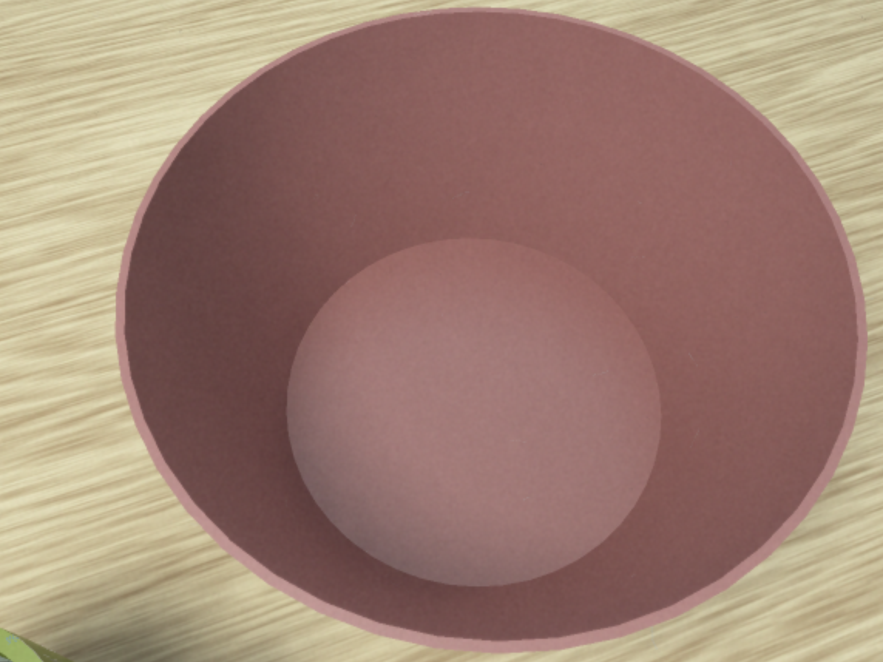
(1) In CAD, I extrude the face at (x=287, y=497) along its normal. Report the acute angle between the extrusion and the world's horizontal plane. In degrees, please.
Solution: approx. 21°
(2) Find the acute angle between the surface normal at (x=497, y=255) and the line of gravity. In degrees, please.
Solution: approx. 0°
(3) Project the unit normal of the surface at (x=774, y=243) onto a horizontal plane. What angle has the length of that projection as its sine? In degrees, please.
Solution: approx. 78°
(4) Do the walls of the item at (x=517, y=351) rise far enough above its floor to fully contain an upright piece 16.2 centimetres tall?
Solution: no
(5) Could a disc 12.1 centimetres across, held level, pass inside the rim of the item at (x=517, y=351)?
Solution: yes
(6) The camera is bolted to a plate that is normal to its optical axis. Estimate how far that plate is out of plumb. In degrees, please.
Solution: approx. 62°
